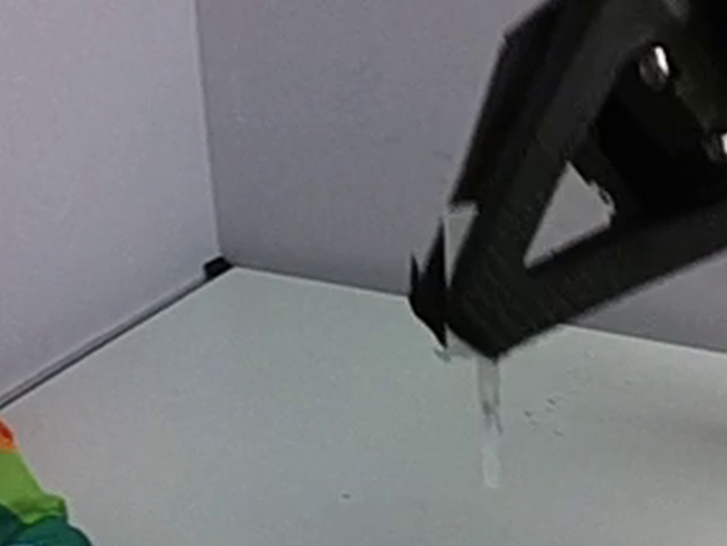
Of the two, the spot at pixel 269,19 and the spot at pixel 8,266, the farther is the spot at pixel 269,19.
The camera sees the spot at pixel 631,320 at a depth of 30 in.
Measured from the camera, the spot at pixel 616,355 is 28 in away.
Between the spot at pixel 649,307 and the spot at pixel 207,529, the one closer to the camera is the spot at pixel 207,529.
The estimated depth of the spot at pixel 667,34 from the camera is 6 in.
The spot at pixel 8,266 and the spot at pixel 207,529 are 14 in apart.
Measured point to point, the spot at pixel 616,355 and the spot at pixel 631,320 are 3 in apart.
